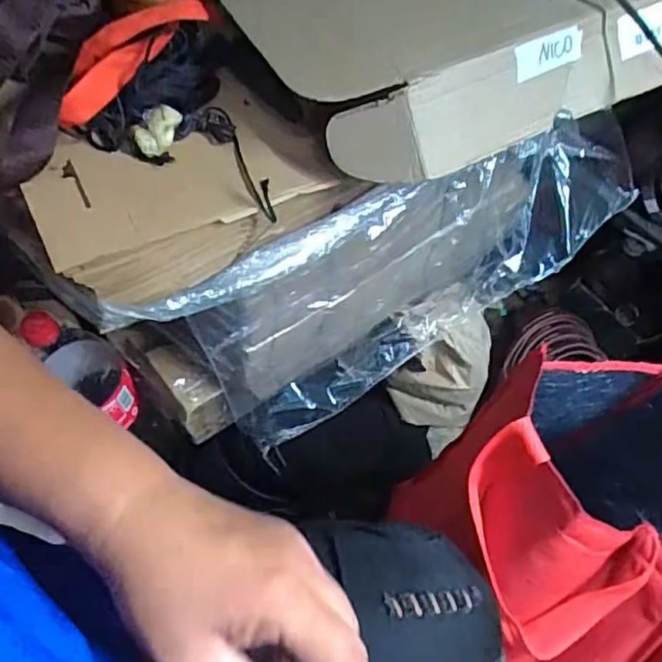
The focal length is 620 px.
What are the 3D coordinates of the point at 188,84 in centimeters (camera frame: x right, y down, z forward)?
(-11.3, -19.6, 49.0)

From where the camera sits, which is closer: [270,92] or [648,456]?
[270,92]

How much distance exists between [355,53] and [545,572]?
618mm

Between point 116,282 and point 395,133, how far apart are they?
0.223m

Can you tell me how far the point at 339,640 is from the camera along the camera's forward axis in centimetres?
25.5

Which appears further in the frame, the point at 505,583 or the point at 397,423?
the point at 397,423

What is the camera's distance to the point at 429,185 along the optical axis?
20.92 inches

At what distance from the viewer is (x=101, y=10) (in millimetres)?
484

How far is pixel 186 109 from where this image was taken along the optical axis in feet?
1.594

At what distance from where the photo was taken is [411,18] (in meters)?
0.679

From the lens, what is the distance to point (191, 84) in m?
0.490

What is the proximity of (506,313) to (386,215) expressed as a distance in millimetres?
550

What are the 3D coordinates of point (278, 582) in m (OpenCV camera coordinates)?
(-0.022, 0.104, 0.255)

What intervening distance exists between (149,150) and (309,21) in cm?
28.7

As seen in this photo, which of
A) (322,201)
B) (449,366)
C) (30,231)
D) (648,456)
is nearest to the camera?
(30,231)

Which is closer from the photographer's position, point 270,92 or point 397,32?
point 270,92

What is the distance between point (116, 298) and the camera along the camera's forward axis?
17.41 inches

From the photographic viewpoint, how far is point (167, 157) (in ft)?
1.524

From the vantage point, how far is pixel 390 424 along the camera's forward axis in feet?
2.914

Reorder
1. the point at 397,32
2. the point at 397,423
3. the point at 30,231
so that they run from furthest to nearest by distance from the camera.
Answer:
the point at 397,423 > the point at 397,32 > the point at 30,231

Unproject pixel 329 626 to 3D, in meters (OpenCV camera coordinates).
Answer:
(0.000, 0.122, 0.254)

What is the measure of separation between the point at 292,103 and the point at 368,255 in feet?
0.454

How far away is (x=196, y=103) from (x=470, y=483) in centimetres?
36.3
